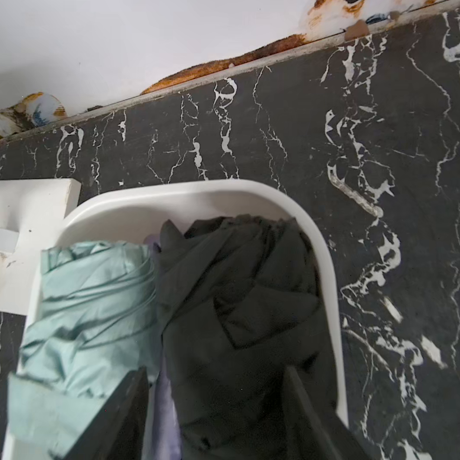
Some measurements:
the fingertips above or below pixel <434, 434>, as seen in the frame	above
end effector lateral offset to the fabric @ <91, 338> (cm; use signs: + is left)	5.8
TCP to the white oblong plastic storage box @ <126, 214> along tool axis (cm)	10.0
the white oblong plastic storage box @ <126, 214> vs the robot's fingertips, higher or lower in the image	higher
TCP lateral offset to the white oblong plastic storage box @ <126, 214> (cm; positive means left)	5.7
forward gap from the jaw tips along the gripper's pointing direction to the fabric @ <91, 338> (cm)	3.3
